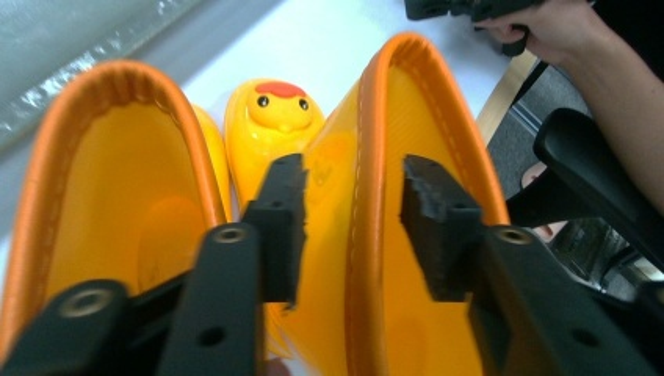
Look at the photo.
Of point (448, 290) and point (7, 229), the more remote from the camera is point (7, 229).
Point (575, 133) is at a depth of 41.0 centimeters.
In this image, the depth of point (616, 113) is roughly 35.9 centimeters.
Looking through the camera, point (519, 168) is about 126.6 centimeters away.
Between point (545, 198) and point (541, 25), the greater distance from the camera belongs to point (545, 198).
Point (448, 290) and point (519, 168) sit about 136.1 centimeters from each other.
